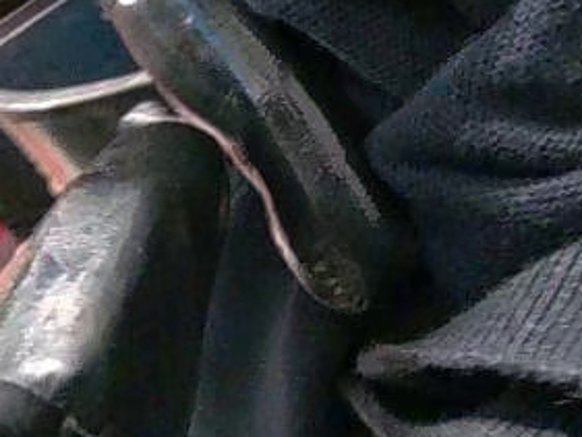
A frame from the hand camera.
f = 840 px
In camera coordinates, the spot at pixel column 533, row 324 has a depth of 3.3 inches.
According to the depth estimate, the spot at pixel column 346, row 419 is 4.4 inches from the camera.
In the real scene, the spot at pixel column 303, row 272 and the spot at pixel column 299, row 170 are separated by 0.6 inches, point to point.
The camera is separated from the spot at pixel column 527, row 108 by 3.5 inches.
